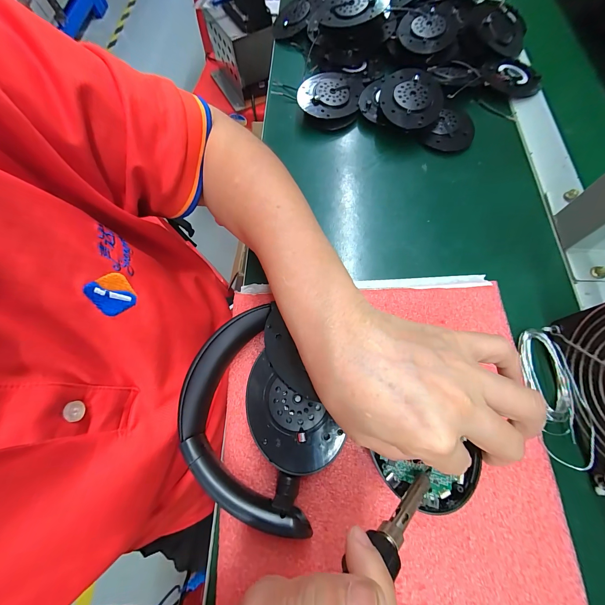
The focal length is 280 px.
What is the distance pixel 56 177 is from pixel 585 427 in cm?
38.2

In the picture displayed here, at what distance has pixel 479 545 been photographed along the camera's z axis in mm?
180

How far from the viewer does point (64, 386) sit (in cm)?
15.5

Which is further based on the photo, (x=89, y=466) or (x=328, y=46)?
(x=328, y=46)

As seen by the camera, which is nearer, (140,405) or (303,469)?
(303,469)

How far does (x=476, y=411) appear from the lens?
0.424 ft

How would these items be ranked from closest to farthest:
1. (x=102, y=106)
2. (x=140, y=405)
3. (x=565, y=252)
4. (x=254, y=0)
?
(x=102, y=106), (x=140, y=405), (x=565, y=252), (x=254, y=0)

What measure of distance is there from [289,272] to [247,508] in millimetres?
153

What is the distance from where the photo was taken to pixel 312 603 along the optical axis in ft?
0.314

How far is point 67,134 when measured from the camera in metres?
0.150

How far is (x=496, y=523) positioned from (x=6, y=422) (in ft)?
0.949

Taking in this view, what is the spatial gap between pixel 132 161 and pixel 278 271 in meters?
0.120

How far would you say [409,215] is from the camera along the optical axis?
284 mm

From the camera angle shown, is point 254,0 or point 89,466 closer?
point 89,466

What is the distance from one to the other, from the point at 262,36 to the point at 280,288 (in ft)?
2.463

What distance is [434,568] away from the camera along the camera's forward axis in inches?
6.99

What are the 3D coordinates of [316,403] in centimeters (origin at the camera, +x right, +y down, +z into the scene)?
(1.0, 7.0, 19.0)

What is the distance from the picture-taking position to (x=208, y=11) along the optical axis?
652 mm

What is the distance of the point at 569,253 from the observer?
0.254 m

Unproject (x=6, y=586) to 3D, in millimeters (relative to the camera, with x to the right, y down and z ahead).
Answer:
(-154, 148, 143)

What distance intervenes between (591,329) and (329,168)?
269mm

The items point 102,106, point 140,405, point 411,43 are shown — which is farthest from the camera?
point 411,43

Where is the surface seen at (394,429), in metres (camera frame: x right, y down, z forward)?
(0.044, 0.060, 0.130)
